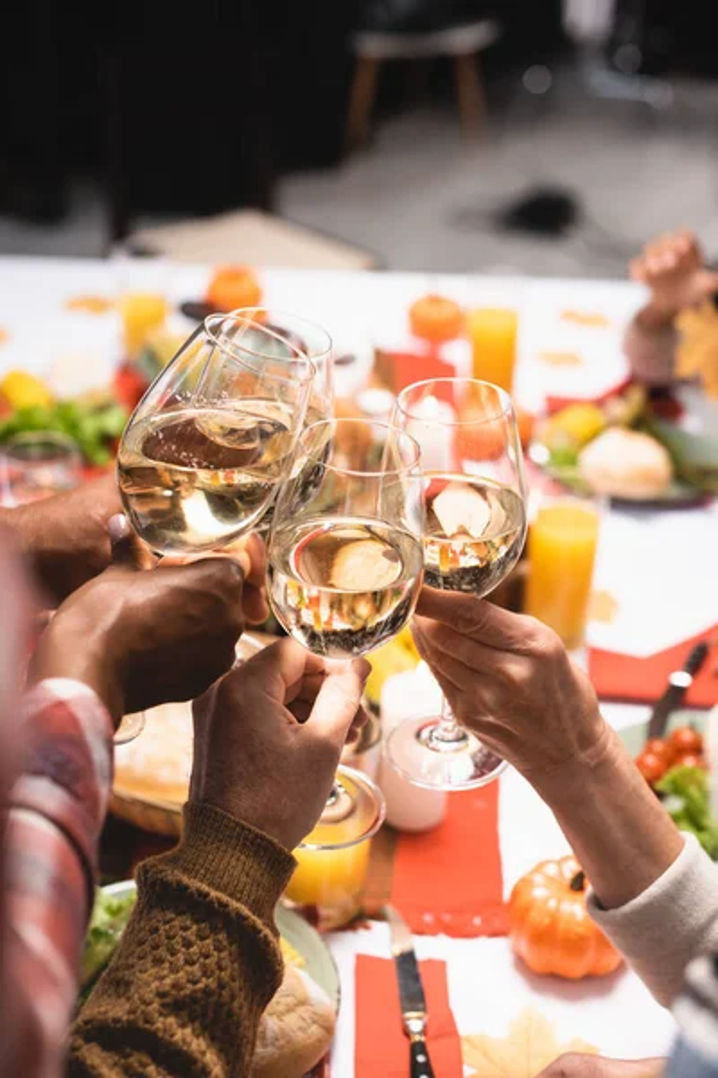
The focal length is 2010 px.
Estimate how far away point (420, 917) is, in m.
1.332
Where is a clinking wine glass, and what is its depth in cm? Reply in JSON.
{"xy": [347, 570], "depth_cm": 111.8}
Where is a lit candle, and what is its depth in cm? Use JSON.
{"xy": [394, 784], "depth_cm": 138.4}
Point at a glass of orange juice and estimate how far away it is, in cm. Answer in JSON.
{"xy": [338, 852], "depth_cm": 129.7}
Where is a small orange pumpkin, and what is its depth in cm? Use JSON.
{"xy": [559, 924], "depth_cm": 126.8}
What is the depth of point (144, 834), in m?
1.365
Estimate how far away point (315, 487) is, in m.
1.130
